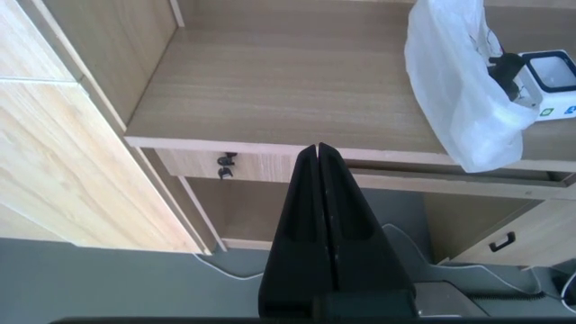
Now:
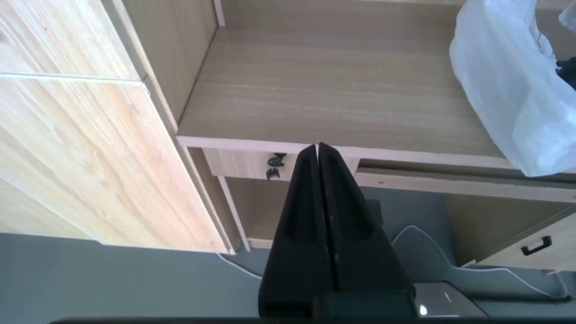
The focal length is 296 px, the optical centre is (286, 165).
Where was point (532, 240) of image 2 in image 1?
[498, 237]
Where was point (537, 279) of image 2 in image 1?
[512, 275]
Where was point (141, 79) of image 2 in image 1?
[77, 80]
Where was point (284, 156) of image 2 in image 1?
[235, 155]
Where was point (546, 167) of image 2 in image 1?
[483, 163]
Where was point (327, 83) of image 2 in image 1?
[279, 82]
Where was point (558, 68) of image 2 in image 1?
[490, 65]
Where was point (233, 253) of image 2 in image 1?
[209, 253]
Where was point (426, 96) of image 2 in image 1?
[377, 94]
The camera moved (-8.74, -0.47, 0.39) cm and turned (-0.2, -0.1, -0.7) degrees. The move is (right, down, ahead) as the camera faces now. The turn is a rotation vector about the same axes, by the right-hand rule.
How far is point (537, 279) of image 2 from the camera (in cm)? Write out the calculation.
Match in image 1: (512, 275)
Lens distortion: small
With the camera's turn undone = (512, 275) rotated by (0.2, 0.1, 0.7) degrees = (511, 277)
Parallax in x = 511 - 537 = -26 px
Pixels from centre = 511 - 286 = 225 px
Depth = (focal length * move right - pixels from centre * move ahead) / parallax = (296 * (-8.74) - 225 * 0.39) / (-26) = (-2587.04 - 87.75) / (-26) = -2674.79 / (-26) = 102.9 cm
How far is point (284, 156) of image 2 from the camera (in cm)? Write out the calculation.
Match in image 1: (235, 155)
Lens distortion: small
With the camera's turn undone = (235, 155) rotated by (0.2, 0.1, 0.7) degrees = (236, 153)
Parallax in x = 236 - 284 = -48 px
Pixels from centre = 236 - 286 = -50 px
Depth = (focal length * move right - pixels from centre * move ahead) / parallax = (296 * (-8.74) - (-50) * 0.39) / (-48) = (-2587.04 - (-19.5)) / (-48) = -2567.54 / (-48) = 53.5 cm
